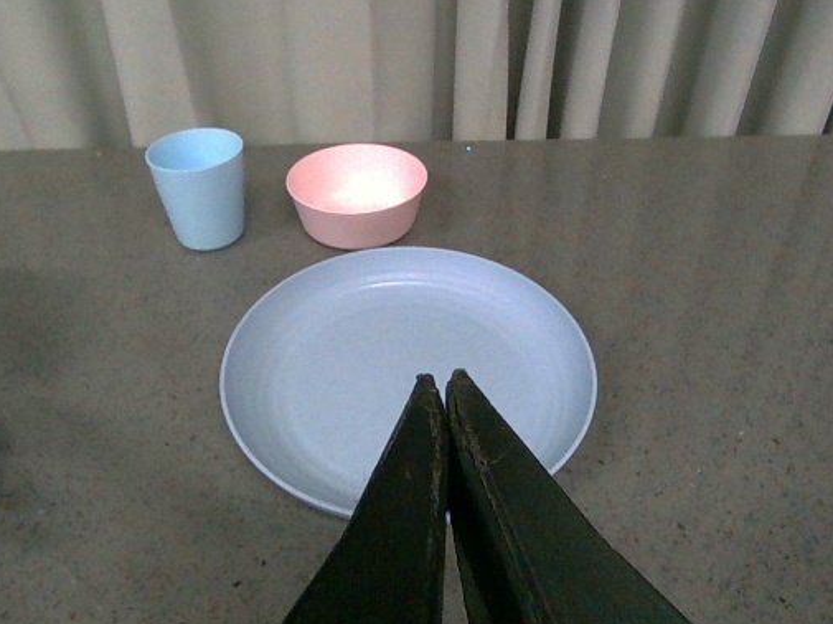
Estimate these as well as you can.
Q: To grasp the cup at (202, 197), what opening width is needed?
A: 2.5 inches
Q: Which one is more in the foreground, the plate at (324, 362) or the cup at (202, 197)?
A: the plate
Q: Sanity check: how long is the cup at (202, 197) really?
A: 3.9 inches
